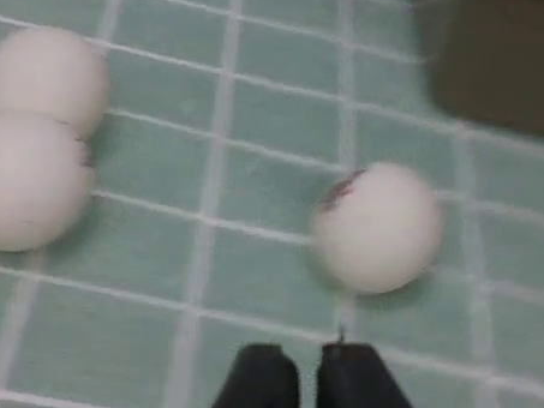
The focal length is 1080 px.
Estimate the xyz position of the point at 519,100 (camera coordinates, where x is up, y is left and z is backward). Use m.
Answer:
(0.040, -0.095, -0.411)

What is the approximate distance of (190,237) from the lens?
13.18 inches

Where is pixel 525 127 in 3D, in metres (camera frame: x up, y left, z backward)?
(0.030, -0.100, -0.424)

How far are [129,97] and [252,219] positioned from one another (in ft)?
0.216

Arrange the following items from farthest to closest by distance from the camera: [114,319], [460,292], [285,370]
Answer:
[460,292] → [114,319] → [285,370]

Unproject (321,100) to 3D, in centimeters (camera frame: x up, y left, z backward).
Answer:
(3.9, -1.9, -40.6)

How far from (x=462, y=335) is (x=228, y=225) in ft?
0.266

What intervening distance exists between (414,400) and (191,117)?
5.00 inches

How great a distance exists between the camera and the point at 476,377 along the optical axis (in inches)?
12.96

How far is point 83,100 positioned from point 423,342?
127mm

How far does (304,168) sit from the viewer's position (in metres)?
0.374

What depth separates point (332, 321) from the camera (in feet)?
1.073

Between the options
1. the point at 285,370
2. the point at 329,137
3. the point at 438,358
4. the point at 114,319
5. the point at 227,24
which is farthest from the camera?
the point at 227,24

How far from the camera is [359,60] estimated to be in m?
0.431

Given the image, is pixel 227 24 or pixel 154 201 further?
pixel 227 24

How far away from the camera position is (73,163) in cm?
29.7

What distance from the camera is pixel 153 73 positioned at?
38.8cm

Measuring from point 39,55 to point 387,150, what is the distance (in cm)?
13.4

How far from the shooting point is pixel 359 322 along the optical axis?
0.331 meters

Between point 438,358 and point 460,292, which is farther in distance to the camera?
point 460,292

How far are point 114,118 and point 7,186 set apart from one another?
0.272 feet

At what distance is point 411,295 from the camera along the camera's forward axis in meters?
0.345

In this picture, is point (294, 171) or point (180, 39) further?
point (180, 39)
